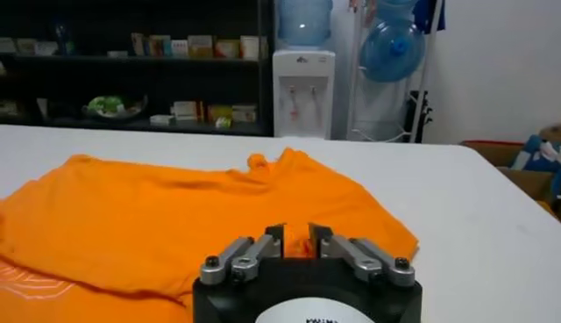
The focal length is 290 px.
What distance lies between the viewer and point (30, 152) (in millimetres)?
564

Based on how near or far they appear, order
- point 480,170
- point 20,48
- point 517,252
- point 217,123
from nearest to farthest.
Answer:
1. point 517,252
2. point 480,170
3. point 217,123
4. point 20,48

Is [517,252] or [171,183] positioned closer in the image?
[517,252]

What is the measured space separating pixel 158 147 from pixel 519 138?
210.8 centimetres

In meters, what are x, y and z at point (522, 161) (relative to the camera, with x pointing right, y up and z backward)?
(1.330, 0.005, -1.583)

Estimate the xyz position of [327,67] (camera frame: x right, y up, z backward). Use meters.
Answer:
(0.208, 0.456, -1.369)

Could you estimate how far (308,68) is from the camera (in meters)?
1.377

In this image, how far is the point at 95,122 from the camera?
1781 millimetres

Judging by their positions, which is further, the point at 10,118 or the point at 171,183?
the point at 10,118

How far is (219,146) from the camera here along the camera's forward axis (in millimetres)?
585

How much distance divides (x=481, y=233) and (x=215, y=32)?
1764 mm

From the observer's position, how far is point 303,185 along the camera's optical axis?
0.436 meters

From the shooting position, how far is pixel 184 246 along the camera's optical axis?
32.1 centimetres

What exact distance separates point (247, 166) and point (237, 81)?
1.427 meters

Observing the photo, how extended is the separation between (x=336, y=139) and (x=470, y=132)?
842 mm

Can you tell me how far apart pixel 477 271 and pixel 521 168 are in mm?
1706

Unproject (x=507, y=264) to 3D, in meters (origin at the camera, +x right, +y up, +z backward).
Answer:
(0.230, -0.105, -0.294)

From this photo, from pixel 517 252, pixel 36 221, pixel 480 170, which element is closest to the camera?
pixel 517 252

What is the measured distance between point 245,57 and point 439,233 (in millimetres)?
1396

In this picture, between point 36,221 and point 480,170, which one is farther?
point 480,170

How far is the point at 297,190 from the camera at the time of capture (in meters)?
0.424

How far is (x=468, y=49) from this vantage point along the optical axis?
1.600 metres

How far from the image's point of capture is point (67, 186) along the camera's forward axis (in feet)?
1.430
